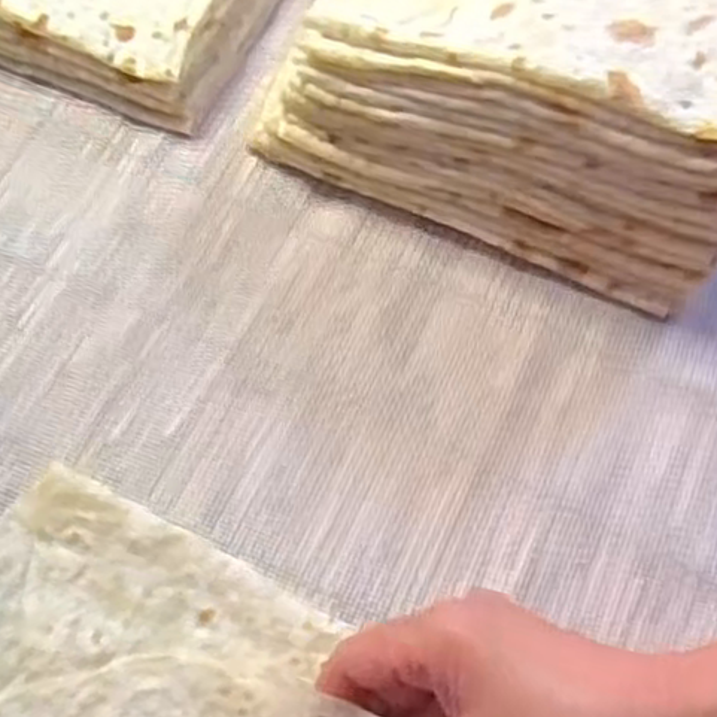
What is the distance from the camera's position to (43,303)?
51.5cm

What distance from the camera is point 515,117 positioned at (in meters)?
0.471

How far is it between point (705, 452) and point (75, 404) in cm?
28.7

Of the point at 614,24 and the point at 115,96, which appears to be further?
the point at 115,96

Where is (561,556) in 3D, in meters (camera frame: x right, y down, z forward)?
(0.089, 0.087, 0.475)

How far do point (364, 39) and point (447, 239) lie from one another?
0.105 m

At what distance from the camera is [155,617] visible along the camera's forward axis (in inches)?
17.55

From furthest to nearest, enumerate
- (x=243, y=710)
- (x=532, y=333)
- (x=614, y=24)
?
1. (x=532, y=333)
2. (x=614, y=24)
3. (x=243, y=710)

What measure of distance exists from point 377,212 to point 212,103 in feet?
0.335

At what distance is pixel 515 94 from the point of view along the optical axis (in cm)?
46.4

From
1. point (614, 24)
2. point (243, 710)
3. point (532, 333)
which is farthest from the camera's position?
point (532, 333)

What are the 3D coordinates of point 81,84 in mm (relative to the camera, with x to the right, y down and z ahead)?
(-139, -137, 552)

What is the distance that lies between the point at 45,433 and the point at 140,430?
0.141 ft

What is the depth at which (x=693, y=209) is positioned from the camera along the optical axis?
47.1 cm

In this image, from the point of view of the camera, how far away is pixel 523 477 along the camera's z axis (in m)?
0.491

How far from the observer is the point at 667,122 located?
44.6 cm

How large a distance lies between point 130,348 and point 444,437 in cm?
15.2

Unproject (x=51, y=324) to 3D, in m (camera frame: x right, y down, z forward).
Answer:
(-0.144, -0.016, 0.510)

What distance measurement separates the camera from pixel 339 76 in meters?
0.498

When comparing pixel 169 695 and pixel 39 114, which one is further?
pixel 39 114

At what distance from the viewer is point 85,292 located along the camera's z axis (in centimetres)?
51.9

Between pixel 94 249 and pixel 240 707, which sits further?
pixel 94 249

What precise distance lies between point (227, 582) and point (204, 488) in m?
0.046
